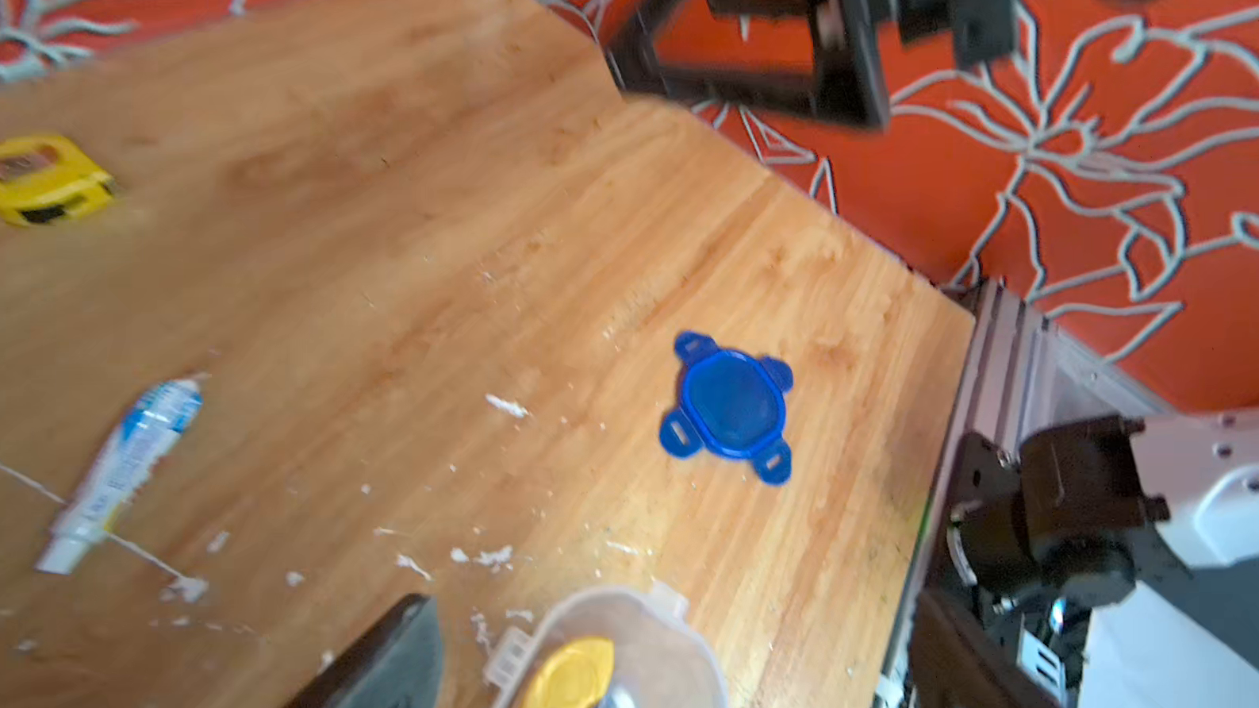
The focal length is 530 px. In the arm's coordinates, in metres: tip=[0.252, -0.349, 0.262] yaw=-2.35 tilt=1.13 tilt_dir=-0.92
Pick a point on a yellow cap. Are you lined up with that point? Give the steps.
Yellow cap: at (567, 684)
Going straight down, the gripper lands at: (578, 681)
Gap right in the image ≈ -0.004 m
Gap up in the image ≈ -0.001 m
Image right, in the arm's axes = (cos(yaw), sin(yaw)) = (cos(-2.35), sin(-2.35)) = (-0.703, -0.711)
Image up, in the arm's axes = (-sin(yaw), cos(yaw)) = (0.711, -0.703)
Move = gap right × image right + gap up × image up = -0.004 × (-0.703, -0.711) + (-0.001) × (0.711, -0.703) = (0.002, 0.004) m
Target = tip + move = (0.252, -0.349) + (0.002, 0.004) = (0.254, -0.345) m
Length of the move = √(0.002² + 0.004²) = 0.004 m
Lined up (within 0.02 m)? 0.004 < 0.02, so yes
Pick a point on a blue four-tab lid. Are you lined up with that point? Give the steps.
Blue four-tab lid: at (731, 413)
Going straight down, the gripper lands at: (578, 681)
Gap right in the image ≈ 0.114 m
Gap up in the image ≈ 0.170 m
Image right, in the arm's axes = (cos(yaw), sin(yaw)) = (cos(-2.35), sin(-2.35)) = (-0.703, -0.711)
Image up, in the arm's axes = (-sin(yaw), cos(yaw)) = (0.711, -0.703)
Move = gap right × image right + gap up × image up = 0.114 × (-0.703, -0.711) + 0.170 × (0.711, -0.703) = (0.041, -0.201) m
Target = tip + move = (0.252, -0.349) + (0.041, -0.201) = (0.293, -0.550) m
Length of the move = √(0.041² + (-0.201)²) = 0.205 m
Lined up (within 0.02 m)? 0.205 ≥ 0.02, so no
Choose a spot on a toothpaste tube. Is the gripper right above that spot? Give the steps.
Toothpaste tube: at (155, 423)
Going straight down, the gripper lands at: (578, 681)
Gap right in the image ≈ -0.223 m
Gap up in the image ≈ 0.112 m
Image right, in the arm's axes = (cos(yaw), sin(yaw)) = (cos(-2.35), sin(-2.35)) = (-0.703, -0.711)
Image up, in the arm's axes = (-sin(yaw), cos(yaw)) = (0.711, -0.703)
Move = gap right × image right + gap up × image up = -0.223 × (-0.703, -0.711) + 0.112 × (0.711, -0.703) = (0.236, 0.080) m
Target = tip + move = (0.252, -0.349) + (0.236, 0.080) = (0.488, -0.269) m
Length of the move = √(0.236² + 0.080²) = 0.249 m
Lined up (within 0.02 m)? 0.249 ≥ 0.02, so no
